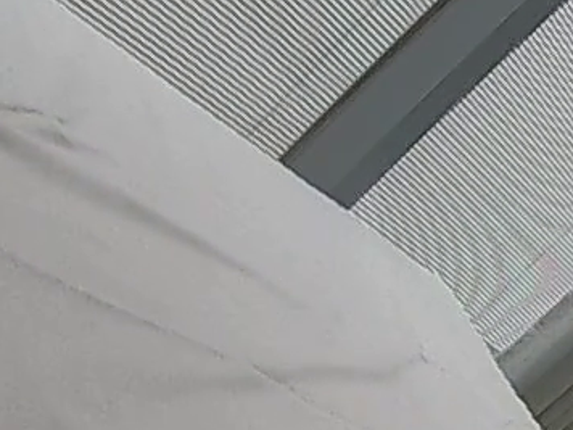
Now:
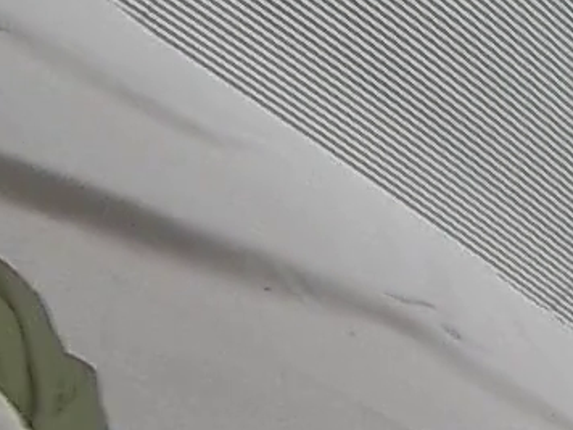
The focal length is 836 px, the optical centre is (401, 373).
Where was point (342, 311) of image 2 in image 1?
out of view
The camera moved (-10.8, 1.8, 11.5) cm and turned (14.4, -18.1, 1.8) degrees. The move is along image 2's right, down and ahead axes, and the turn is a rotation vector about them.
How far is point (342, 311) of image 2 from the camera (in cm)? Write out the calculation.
Same point in image 1: out of view, so can't triangulate
Depth ≈ 49.9 cm
